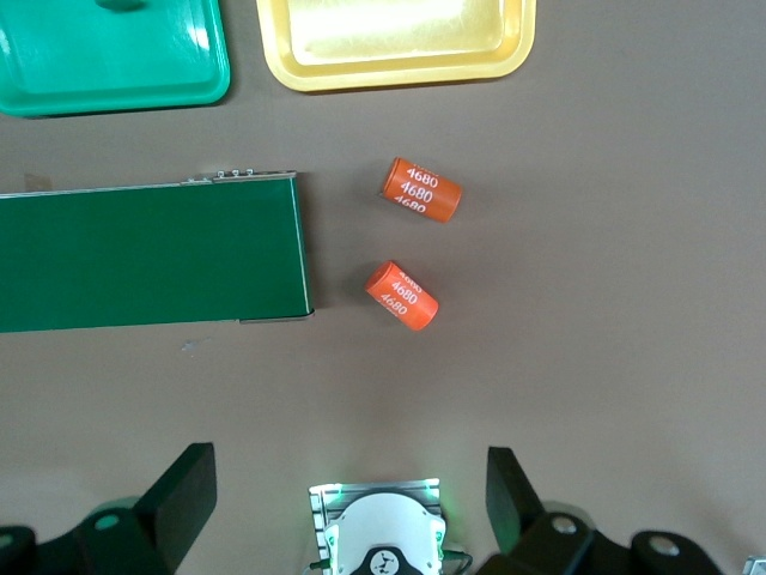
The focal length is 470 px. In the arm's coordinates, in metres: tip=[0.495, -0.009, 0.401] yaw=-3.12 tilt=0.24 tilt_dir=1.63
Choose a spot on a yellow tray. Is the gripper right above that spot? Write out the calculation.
Yellow tray: at (395, 78)
Spot straight below the gripper: (370, 219)
Offset right in the image ≈ 0.028 m
Offset up in the image ≈ 0.149 m
Image right, in the arm's axes = (cos(yaw), sin(yaw)) = (cos(-3.12), sin(-3.12)) = (-1.000, -0.022)
Image up, in the arm's axes = (-sin(yaw), cos(yaw)) = (0.022, -1.000)
Move = offset right × image right + offset up × image up = 0.028 × (-1.000, -0.022) + 0.149 × (0.022, -1.000) = (-0.025, -0.150) m
New position = tip + move = (0.495, -0.009) + (-0.025, -0.150) = (0.470, -0.159) m
Length of the move = √((-0.025)² + (-0.150)²) = 0.152 m
Lined up (within 0.02 m)? 0.152 ≥ 0.02, so no
